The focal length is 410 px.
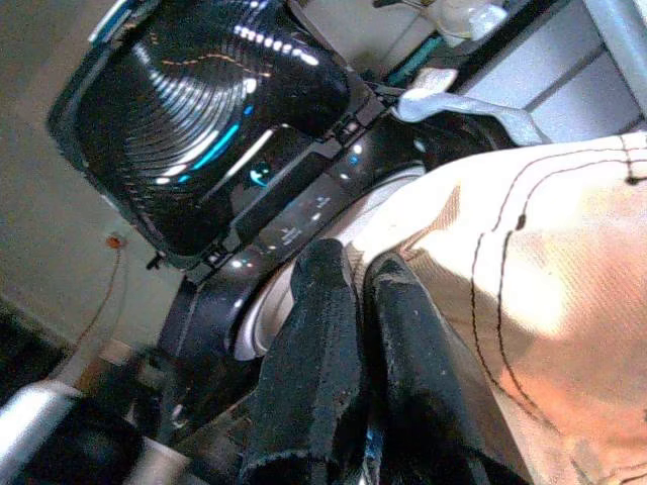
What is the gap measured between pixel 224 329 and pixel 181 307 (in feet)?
0.33

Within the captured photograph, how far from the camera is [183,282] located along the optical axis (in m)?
0.81

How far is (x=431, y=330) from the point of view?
6.4cm

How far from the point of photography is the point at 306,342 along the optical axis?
6.3 cm

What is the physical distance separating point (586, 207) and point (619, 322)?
2.6cm

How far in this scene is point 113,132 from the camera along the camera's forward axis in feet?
2.24

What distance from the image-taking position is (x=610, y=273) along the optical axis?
0.292 feet

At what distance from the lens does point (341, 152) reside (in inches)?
25.99

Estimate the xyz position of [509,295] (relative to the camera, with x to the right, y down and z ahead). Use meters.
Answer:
(0.042, 0.013, 0.093)

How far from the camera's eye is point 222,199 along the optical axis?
70.1 cm

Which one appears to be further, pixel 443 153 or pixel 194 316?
pixel 194 316

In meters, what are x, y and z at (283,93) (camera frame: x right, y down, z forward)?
(-0.063, -0.225, 0.642)

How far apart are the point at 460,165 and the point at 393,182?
20.37 inches

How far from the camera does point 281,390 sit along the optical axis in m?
0.06

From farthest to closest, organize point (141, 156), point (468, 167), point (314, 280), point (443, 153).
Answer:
point (141, 156)
point (443, 153)
point (468, 167)
point (314, 280)

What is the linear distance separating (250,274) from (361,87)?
1.232ft

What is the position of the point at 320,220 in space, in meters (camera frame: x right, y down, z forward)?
(-0.005, -0.028, 0.708)

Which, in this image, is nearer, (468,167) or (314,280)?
(314,280)

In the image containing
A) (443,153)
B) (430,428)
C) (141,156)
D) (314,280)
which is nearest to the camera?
(430,428)

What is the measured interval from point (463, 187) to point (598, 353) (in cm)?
4.8

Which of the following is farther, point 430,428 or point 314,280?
point 314,280

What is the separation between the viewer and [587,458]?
99 mm

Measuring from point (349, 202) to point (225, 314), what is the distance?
0.30 meters
